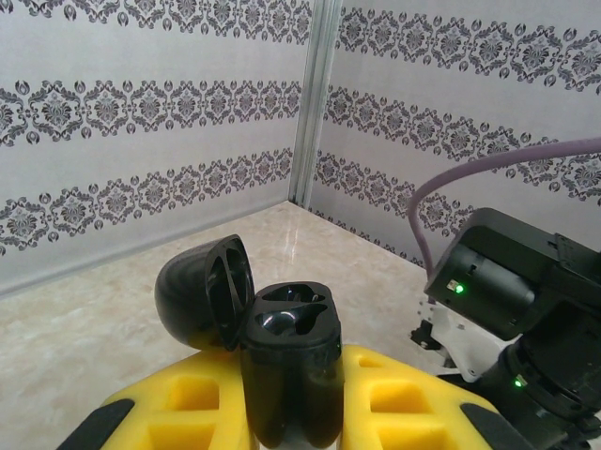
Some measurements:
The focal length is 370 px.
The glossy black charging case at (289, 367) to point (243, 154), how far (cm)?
64.9
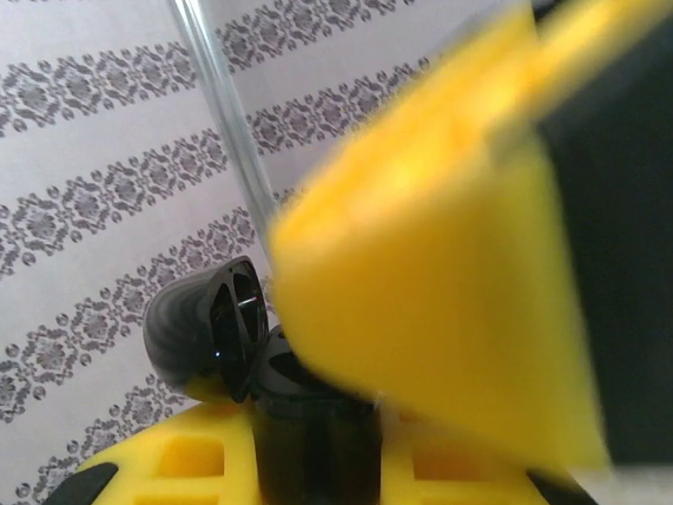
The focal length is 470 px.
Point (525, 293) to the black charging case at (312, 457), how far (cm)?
4.1
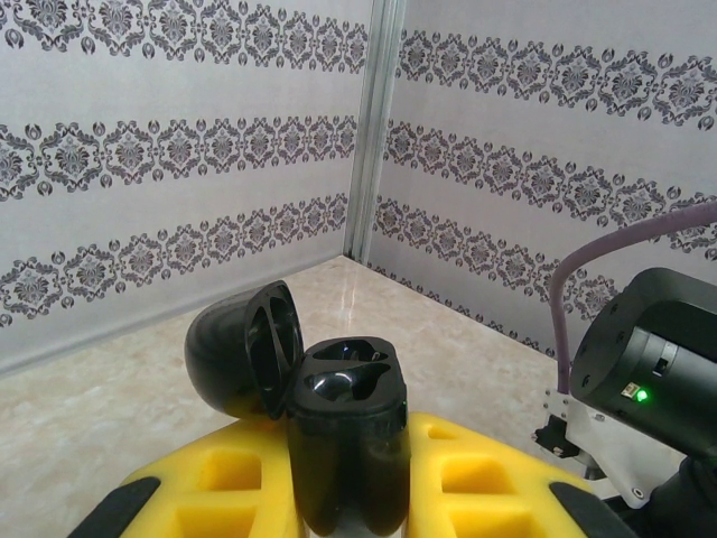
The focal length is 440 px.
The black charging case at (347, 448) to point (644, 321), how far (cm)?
16.6
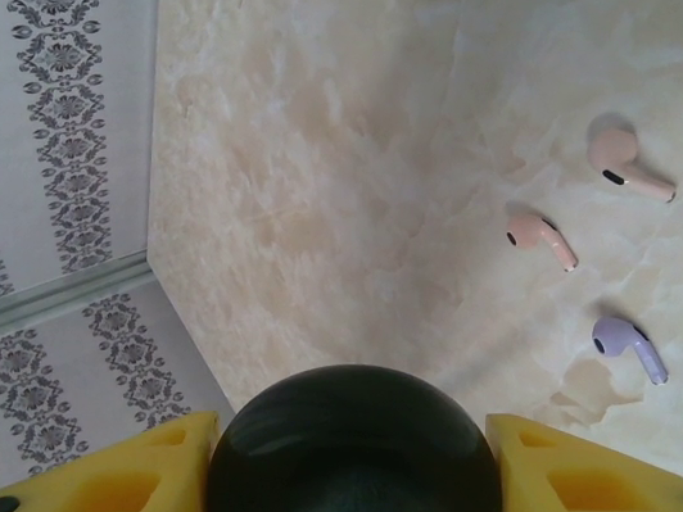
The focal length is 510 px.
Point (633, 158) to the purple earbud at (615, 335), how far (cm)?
6.9
